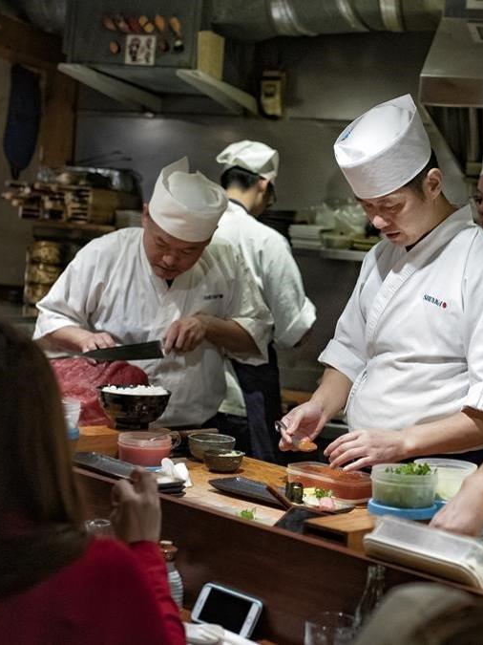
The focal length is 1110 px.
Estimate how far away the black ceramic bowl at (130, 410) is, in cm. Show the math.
Opposite edges: (98, 395), (171, 395)
Real size parallel to the image plane: about 20.6 cm
Size in pixels = 171 - 98 = 73 px
Depth = focal length * real size / size in pixels = 1110 * 20.6 / 73 = 313.2 cm
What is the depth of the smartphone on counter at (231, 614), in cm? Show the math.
Opposite edges: (195, 600), (260, 621)
Real size parallel to the image plane: about 13.9 cm
Size in pixels = sqrt((260 - 195)^2 + (621 - 600)^2) = 68 px
Depth = focal length * real size / size in pixels = 1110 * 13.9 / 68 = 226.9 cm
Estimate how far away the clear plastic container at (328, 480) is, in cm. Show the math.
Opposite edges: (286, 472), (371, 490)
Real size parallel to the image plane: about 21.0 cm
Size in pixels = sqrt((371 - 286)^2 + (490 - 472)^2) = 87 px
Depth = focal length * real size / size in pixels = 1110 * 21.0 / 87 = 267.9 cm
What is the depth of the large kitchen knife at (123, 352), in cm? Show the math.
Opposite edges: (81, 356), (163, 349)
Real size parallel to the image plane: about 26.3 cm
Size in pixels = sqrt((163 - 81)^2 + (356 - 349)^2) = 82 px
Depth = focal length * real size / size in pixels = 1110 * 26.3 / 82 = 356.0 cm
